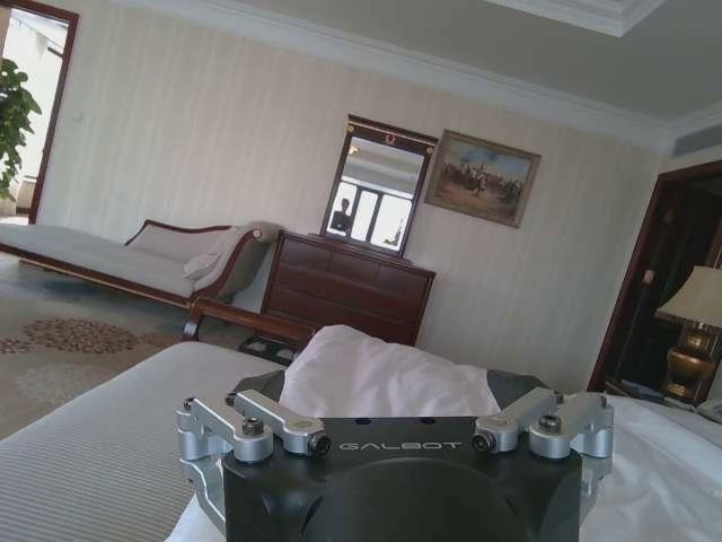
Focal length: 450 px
> Who is nearer to the camera, point (693, 433) or point (362, 328)? Tell me briefly.
Point (693, 433) is nearer.
> Point (402, 298) is further than point (326, 331) by how much? Report lengths in meters. Tell me briefly.
It's 1.68 meters deeper.
> What distance separates point (335, 293) from the camera? Report lengths in meters. Tell me briefly.
Roughly 3.23 meters.
> How far is point (627, 243) away from point (693, 433)? Report lengths in meters. Tell me briefly.
Looks like 2.69 meters.
> What's the depth of point (115, 295) in this frame? Report lengths in meters. Tell me briefly.
Around 3.52 meters.
